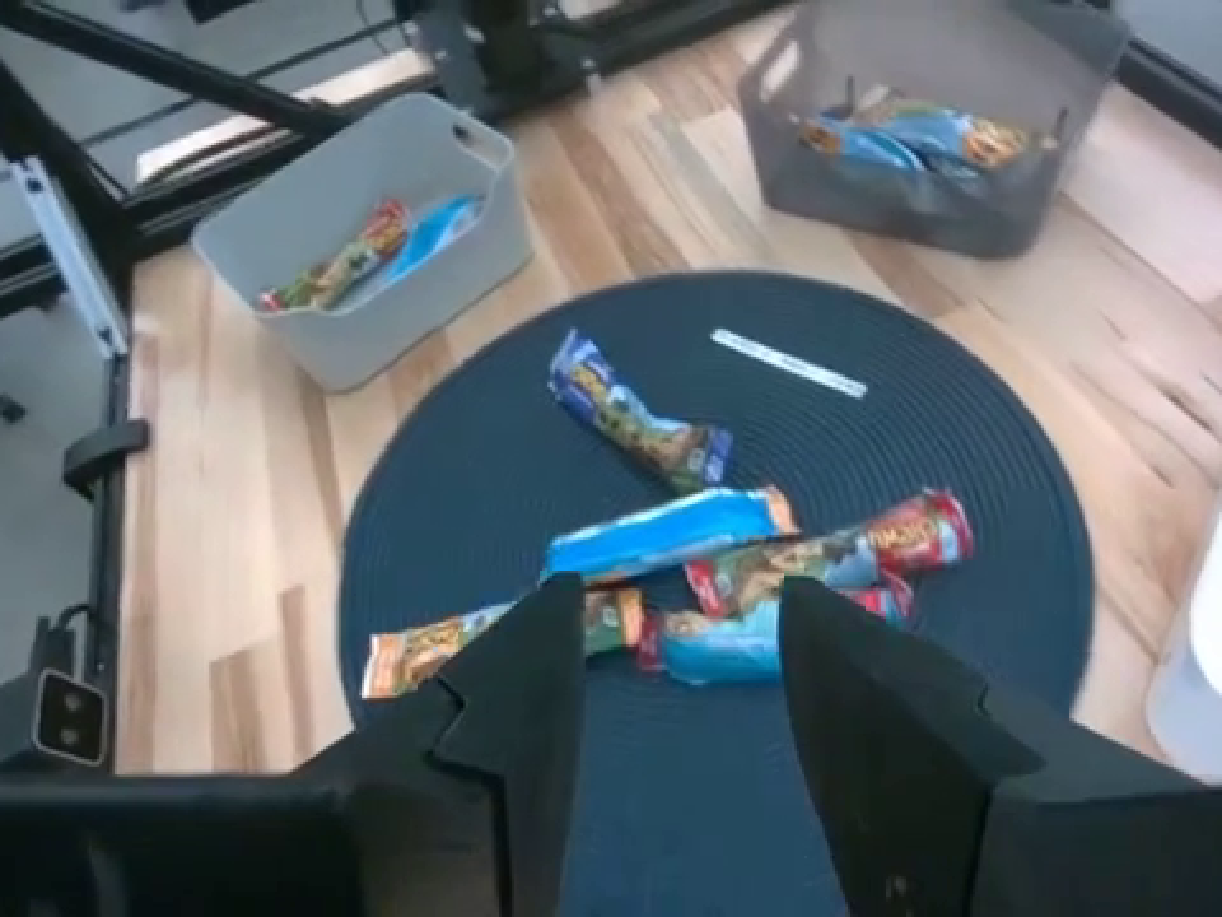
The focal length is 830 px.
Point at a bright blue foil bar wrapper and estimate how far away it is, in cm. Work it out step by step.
Position in the image: (711, 520)
Opposite edges: (546, 566), (787, 502)
Apparent size = sqrt((787 - 546)^2 + (566 - 502)^2) = 249 px
True size: about 12.5 cm
Distance = focal length * true size / apparent size = 830 * 12.5 / 249 = 41.7 cm
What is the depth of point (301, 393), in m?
0.557
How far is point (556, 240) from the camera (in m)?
0.593
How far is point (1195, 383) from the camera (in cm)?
42.0
